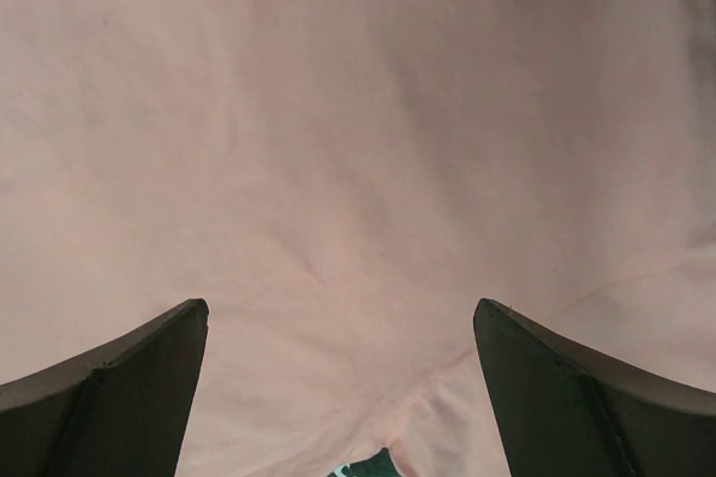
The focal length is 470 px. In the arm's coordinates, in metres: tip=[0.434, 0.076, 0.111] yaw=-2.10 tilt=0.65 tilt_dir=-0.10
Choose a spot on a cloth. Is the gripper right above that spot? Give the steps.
Cloth: at (338, 149)
Going straight down, the gripper lands at: (400, 235)
Error right in the image ~ -0.032 m
Error up in the image ~ 0.043 m
Image right, in the arm's axes = (cos(yaw), sin(yaw)) = (cos(-2.10), sin(-2.10)) = (-0.505, -0.863)
Image up, in the arm's axes = (-sin(yaw), cos(yaw)) = (0.863, -0.505)
Move = error right * image right + error up * image up = -0.032 * (-0.505, -0.863) + 0.043 * (0.863, -0.505) = (0.053, 0.006) m
New position = tip + move = (0.434, 0.076) + (0.053, 0.006) = (0.487, 0.082) m
Length of the move = sqrt(0.053**2 + 0.006**2) = 0.053 m
Lined up (within 0.02 m)? 0.053 >= 0.02, so no
